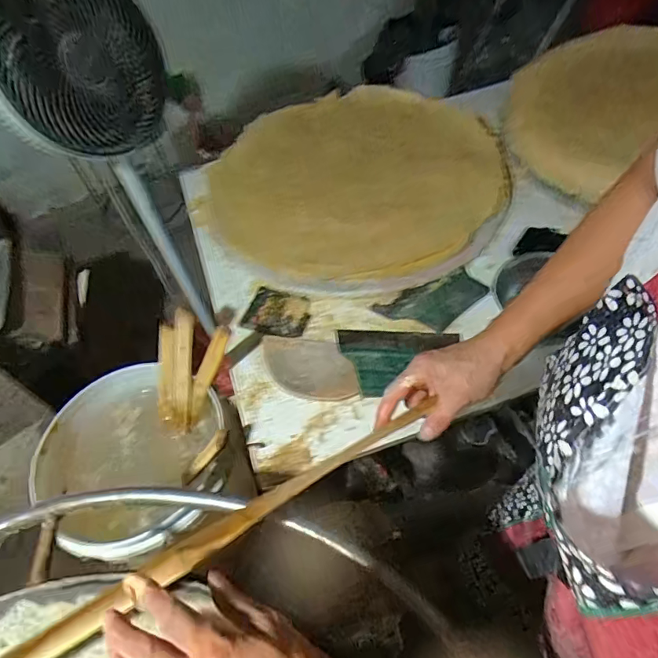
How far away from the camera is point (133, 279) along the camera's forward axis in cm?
151.4

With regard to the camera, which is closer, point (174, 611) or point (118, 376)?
point (174, 611)

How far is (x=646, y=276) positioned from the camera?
235 millimetres

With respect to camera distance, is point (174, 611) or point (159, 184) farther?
point (159, 184)

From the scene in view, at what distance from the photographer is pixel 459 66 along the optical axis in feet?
6.909

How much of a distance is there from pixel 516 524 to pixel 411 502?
0.706 metres

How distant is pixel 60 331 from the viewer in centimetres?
113.3

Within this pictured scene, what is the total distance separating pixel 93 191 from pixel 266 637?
2.100 meters

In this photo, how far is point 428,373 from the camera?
0.452m

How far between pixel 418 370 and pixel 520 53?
7.488 feet

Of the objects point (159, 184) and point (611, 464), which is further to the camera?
point (159, 184)

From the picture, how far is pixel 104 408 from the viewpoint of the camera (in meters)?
0.785

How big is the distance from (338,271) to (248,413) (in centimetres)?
30.8

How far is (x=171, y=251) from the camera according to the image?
54.88 inches

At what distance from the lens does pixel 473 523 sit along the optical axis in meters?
1.239

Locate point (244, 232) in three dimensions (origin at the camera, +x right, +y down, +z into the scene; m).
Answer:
(-0.164, -0.187, 0.908)

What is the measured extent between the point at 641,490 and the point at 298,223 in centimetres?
77.3

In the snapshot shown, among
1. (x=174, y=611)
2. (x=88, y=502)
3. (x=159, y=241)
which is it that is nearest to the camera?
(x=174, y=611)

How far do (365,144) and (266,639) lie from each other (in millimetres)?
1025

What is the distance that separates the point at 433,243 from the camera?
857 mm

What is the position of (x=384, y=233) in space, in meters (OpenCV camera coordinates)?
(0.105, -0.181, 0.887)

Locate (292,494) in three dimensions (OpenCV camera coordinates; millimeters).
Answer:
(-33, 149, 421)

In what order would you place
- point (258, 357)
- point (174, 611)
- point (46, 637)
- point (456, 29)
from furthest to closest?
point (456, 29), point (258, 357), point (46, 637), point (174, 611)
